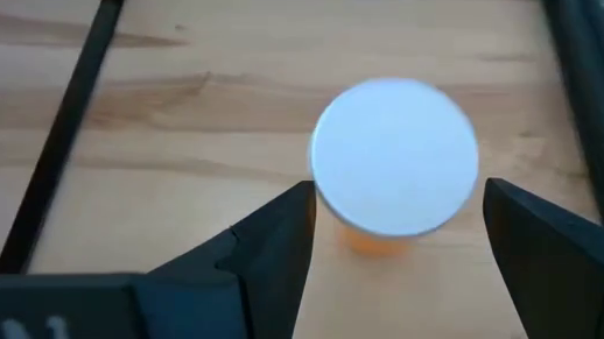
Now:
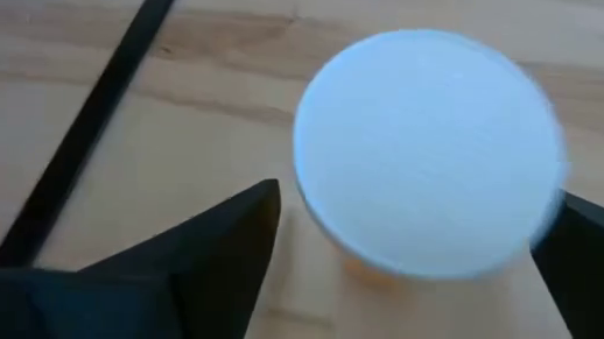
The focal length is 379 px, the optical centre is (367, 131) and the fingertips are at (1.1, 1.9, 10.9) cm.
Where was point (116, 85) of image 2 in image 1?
[57, 160]
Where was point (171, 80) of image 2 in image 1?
[107, 148]
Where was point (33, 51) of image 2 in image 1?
out of view
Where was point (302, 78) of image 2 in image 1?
[224, 130]
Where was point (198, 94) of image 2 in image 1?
[133, 158]
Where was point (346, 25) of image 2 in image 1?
[257, 75]
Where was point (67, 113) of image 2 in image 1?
[15, 193]
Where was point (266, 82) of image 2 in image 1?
[192, 138]
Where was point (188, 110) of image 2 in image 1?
[126, 173]
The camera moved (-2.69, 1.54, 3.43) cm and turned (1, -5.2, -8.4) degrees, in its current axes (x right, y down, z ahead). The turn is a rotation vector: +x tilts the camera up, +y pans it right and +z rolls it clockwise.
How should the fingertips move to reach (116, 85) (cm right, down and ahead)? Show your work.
Same point in image 1: (57, 160)
Lens distortion: small
Without the rotation = (57, 160) rotated by (-1, 5.2, 8.4) degrees = (109, 124)
Disparity in y = 124 - 85 = 39 px
Pixels from centre = 124 - 131 = -7 px
Depth = (focal length · move down - pixels from centre · move ahead) / disparity = (379 · 1.54 - (-7) · 3.43) / 39 = (583.66 - (-24.01)) / 39 = 607.67 / 39 = 15.6 cm
Right of the camera ≈ -10.5 cm
Down from the camera ≈ -1.9 cm
From the fingertips = (right, down, depth) - fingertips = (-10.5, -1.9, 15.6) - (1.1, 1.9, 10.9) = (-11.6, -3.8, 4.7) cm
Between the fingers? no
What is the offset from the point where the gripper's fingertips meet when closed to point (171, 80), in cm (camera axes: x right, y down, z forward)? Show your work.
Same point in image 1: (107, 148)
Lens distortion: small
Without the rotation = (107, 148) rotated by (-1, 5.2, 8.4) degrees = (154, 120)
Disparity in y = 120 - 80 = 40 px
Pixels from centre = 120 - 131 = -11 px
Depth = (focal length · move down - pixels from centre · move ahead) / disparity = (379 · 1.54 - (-11) · 3.43) / 40 = (583.66 - (-37.73)) / 40 = 621.39 / 40 = 15.5 cm
Right of the camera = (x - centre x) · depth / focal length = (171 - 367) · 15.5 / 379 = -8.0 cm
Down from the camera = (y - centre y) · depth / focal length = (80 - 131) · 15.5 / 379 = -2.1 cm
From the fingertips = (right, down, depth) - fingertips = (-8.0, -2.1, 15.5) - (1.1, 1.9, 10.9) = (-9.1, -4.0, 4.6) cm
Between the fingers? no
